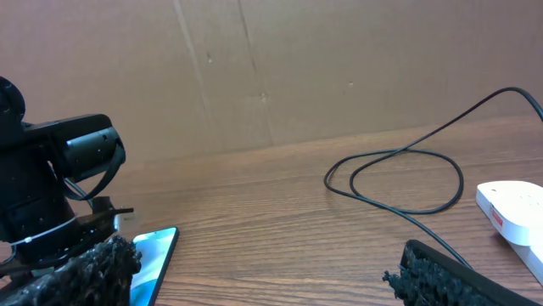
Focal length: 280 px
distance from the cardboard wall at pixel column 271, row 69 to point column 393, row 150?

0.292 meters

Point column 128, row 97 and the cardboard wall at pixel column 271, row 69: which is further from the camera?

point column 128, row 97

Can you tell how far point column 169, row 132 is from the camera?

0.709 meters

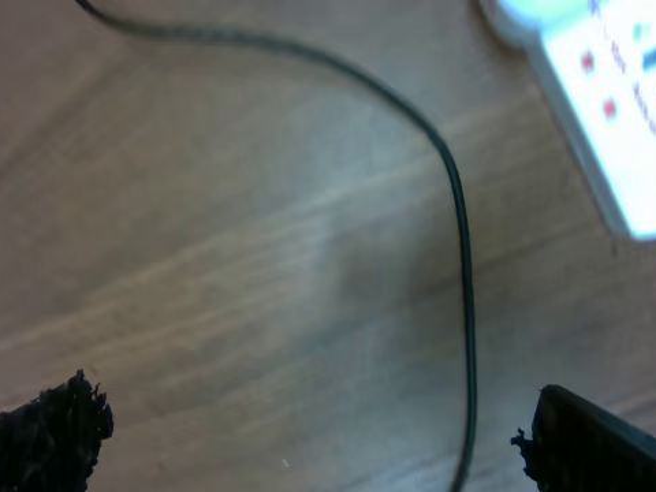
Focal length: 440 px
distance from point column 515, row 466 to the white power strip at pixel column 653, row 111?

0.189 meters

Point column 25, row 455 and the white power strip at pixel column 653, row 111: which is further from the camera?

the white power strip at pixel column 653, row 111

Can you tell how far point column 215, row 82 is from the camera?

0.246 meters

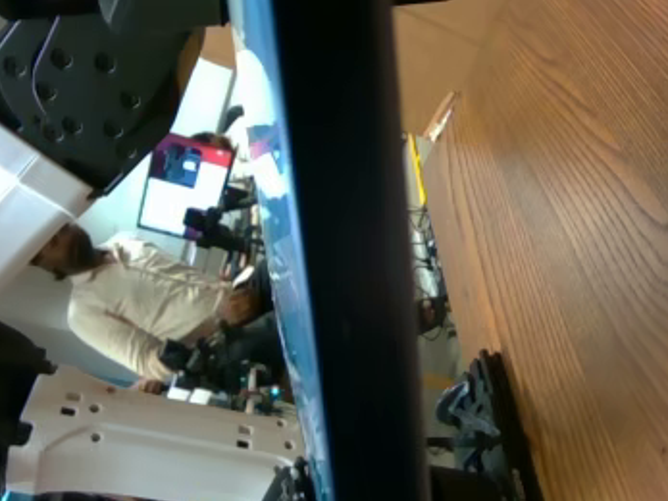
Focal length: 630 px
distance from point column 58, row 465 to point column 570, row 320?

0.387 meters

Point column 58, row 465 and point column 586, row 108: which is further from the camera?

point column 586, row 108

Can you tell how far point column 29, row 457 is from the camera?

0.346 meters

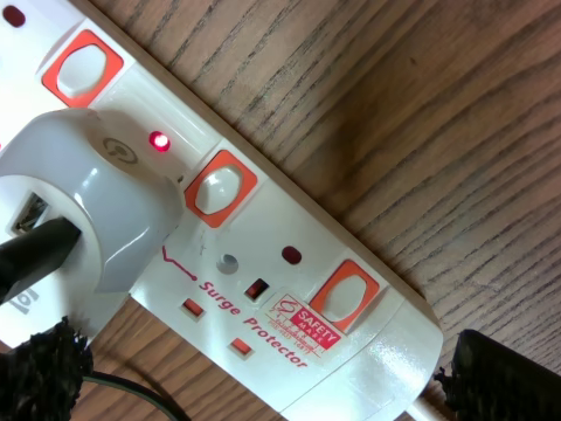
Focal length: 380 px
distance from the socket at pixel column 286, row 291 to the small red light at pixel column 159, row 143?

0.062 meters

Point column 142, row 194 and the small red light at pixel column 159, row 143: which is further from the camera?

the small red light at pixel column 159, row 143

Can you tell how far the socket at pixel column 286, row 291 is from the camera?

0.124 meters

